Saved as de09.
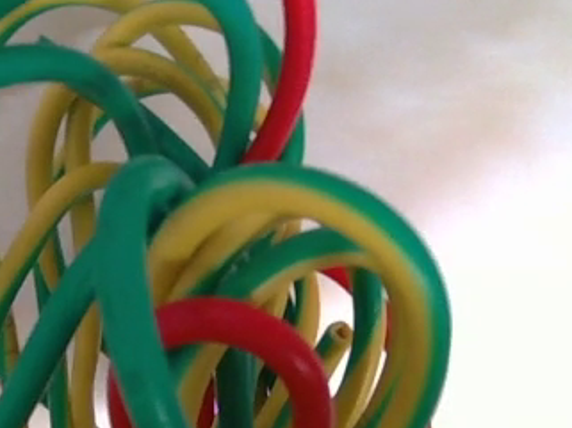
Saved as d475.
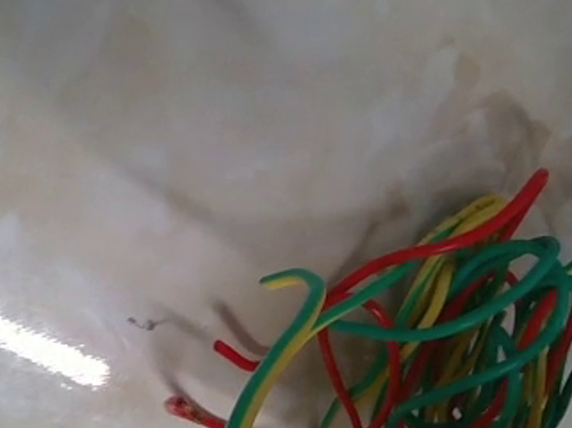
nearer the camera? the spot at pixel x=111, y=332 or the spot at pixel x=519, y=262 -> The spot at pixel x=111, y=332
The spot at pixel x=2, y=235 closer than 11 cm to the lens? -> No
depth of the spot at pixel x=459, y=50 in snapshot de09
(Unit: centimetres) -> 12.4 cm
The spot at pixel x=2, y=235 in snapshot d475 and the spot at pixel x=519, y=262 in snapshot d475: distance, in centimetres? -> 14.7 cm
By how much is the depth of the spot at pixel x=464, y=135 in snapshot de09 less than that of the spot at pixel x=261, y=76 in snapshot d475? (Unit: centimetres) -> 3.1 cm
